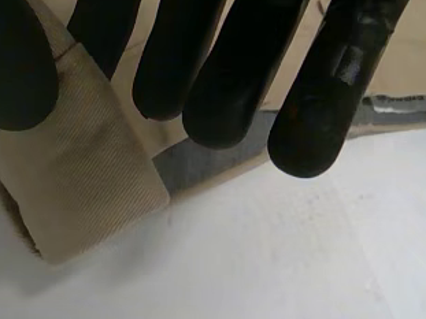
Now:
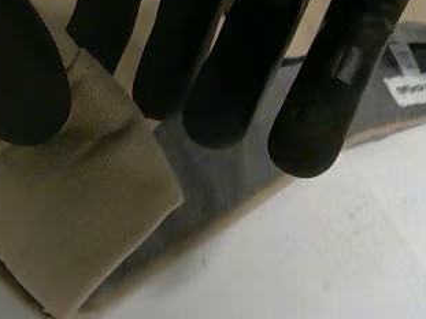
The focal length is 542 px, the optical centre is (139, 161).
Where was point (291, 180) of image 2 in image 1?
[260, 163]
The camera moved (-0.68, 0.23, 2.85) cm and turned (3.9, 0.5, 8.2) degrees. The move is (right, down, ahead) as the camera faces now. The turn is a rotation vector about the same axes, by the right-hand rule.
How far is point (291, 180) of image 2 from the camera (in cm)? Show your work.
Match in image 1: (260, 163)
Lens distortion: small
Without the rotation = (260, 163) rotated by (-3.9, -0.5, -8.2) degrees = (257, 183)
Shift in x = 257 − 291 = -34 px
Pixels from centre = 257 − 139 = 118 px
Depth = (focal length × move right − pixels from centre × move ahead) / shift = (542 × (-0.68) − 118 × 2.85) / (-34) = (-368.56 − 336.3) / (-34) = -704.86 / (-34) = 20.7 cm
